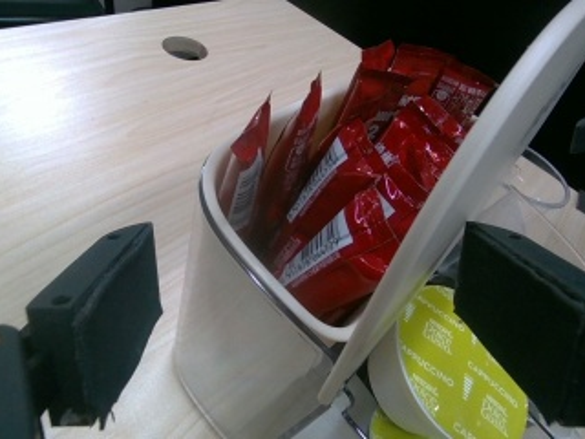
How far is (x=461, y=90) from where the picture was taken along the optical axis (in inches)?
7.47

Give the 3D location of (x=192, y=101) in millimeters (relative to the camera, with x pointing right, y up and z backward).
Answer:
(-94, 111, -368)

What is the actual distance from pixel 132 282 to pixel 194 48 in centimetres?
42.8

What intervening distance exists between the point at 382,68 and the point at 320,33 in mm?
430

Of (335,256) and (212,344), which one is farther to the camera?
(212,344)

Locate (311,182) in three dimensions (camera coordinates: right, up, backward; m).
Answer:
(0.006, 0.013, -0.139)

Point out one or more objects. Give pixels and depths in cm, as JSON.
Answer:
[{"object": "white lid", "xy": [465, 172], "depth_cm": 6.2}]

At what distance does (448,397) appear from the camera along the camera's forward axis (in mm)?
122

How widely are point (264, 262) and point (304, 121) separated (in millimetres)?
59

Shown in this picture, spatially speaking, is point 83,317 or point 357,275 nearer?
point 83,317

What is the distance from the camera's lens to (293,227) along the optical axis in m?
0.15

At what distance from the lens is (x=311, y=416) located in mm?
120

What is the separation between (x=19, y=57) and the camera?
331 millimetres

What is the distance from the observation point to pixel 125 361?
0.08m

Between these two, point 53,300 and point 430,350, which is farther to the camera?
point 430,350

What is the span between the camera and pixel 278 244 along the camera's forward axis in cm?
15.1

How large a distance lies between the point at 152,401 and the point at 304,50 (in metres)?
0.45

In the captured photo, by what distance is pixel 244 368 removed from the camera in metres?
0.14
